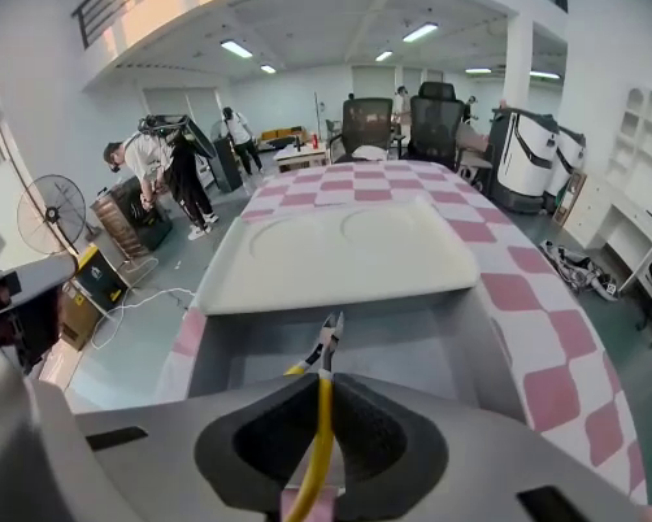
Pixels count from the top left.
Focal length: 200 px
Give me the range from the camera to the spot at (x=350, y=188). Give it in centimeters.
47 centimeters

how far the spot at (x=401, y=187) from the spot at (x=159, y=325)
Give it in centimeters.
171 centimeters

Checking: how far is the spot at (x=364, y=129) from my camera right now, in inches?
67 inches

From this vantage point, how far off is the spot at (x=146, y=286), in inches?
60 inches

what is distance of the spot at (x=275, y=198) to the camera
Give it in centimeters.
48 centimeters

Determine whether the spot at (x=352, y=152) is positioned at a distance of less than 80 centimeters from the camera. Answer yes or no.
No

